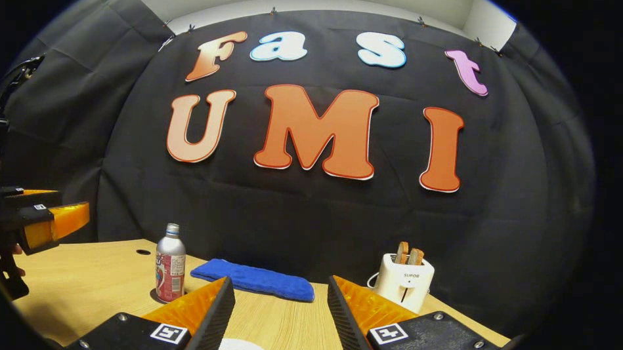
Input: Would you say the bottle located at 171,263 sits under 200 millimeters away from the camera? Return a boolean.
Output: False
Input: Would you say pixel 366,269 sits under 1000 millimeters away from the camera? Return a boolean.
Output: True
Input: Would you say the folded blue cloth located at 253,280 sits under 880 millimeters away from the camera? Return a boolean.
Output: True
